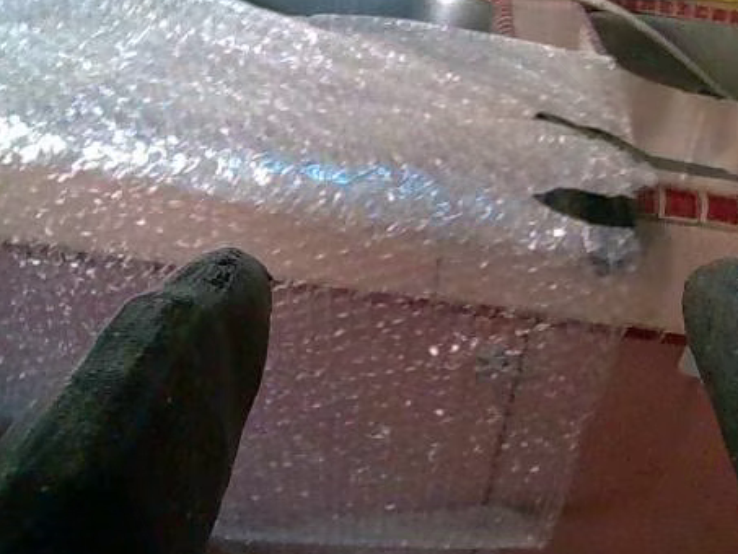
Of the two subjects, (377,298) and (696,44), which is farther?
(696,44)

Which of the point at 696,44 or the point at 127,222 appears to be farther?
the point at 696,44

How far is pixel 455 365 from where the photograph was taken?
337 mm

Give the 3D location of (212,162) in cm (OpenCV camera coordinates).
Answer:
(-6.9, -5.1, 29.3)

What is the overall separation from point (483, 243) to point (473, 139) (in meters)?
0.049

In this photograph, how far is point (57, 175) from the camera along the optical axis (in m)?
0.304

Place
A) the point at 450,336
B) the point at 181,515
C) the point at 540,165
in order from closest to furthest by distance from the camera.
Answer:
the point at 181,515 → the point at 540,165 → the point at 450,336

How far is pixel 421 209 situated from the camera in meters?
0.284

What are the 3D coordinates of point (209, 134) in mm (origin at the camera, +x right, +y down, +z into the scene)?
(-71, -64, 296)

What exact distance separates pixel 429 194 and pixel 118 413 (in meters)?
0.230

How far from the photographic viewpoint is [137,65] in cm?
32.4

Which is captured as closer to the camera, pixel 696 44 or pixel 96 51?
pixel 96 51

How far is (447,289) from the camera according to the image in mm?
305

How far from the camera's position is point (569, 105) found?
0.334 metres

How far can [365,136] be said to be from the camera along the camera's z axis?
0.965 ft

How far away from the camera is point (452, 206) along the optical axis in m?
0.282

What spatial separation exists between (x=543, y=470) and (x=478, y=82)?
220mm

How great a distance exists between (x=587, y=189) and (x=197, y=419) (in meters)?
0.238

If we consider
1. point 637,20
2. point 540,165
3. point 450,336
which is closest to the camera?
point 540,165

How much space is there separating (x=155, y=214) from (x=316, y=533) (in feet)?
0.936

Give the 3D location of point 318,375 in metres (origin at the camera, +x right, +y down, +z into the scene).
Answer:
(-0.028, 0.054, 0.365)

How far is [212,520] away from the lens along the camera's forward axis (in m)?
0.082

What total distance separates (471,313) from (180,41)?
204 millimetres
